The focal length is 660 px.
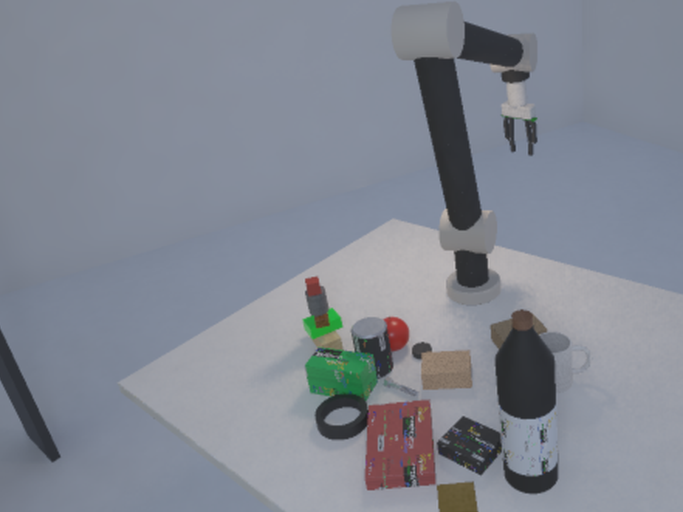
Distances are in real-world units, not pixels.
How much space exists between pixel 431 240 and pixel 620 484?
95.1 cm

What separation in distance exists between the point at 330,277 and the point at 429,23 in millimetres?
802

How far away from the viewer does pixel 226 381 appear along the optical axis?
1.46 meters

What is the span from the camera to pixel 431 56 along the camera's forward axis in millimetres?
1212

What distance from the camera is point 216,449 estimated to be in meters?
1.28

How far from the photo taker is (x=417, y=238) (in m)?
1.90

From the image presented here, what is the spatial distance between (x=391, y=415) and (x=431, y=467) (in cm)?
15.1

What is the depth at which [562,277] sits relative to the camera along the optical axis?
159.0 cm

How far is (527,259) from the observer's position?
66.79 inches

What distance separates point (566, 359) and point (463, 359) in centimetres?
20.1

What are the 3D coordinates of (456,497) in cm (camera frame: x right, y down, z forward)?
(18.5, 38.8, 107.3)

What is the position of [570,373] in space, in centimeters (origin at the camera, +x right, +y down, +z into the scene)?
(43.2, 22.2, 123.7)

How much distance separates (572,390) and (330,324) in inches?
20.81

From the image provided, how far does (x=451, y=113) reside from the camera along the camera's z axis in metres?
1.29

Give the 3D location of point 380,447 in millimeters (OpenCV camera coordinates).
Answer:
(68, 333, 1164)

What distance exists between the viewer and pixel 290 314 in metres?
1.66

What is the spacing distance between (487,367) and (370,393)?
0.24 m

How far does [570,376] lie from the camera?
124.0 cm
